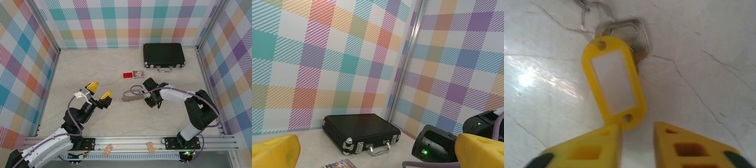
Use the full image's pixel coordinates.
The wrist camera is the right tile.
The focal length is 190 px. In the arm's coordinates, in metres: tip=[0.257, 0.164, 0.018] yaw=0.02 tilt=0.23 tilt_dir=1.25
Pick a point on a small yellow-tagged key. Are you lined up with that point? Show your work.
Small yellow-tagged key: pixel (639, 39)
Where the gripper would land: (636, 124)
Gap right in the image ≈ 0.002 m
Gap up in the image ≈ 0.045 m
Image right, in the arm's axes = (cos(yaw), sin(yaw)) = (cos(0.02), sin(0.02)) = (1.000, 0.020)
Image up, in the arm's axes = (-sin(yaw), cos(yaw)) = (-0.020, 1.000)
Move = gap right × image right + gap up × image up = 0.002 × (1.000, 0.020) + 0.045 × (-0.020, 1.000) = (0.001, 0.045) m
Target = tip + move = (0.257, 0.164) + (0.001, 0.045) = (0.258, 0.209) m
Distance to move = √(0.001² + 0.045²) = 0.045 m
Lined up (within 0.02 m)? 0.045 ≥ 0.02, so no
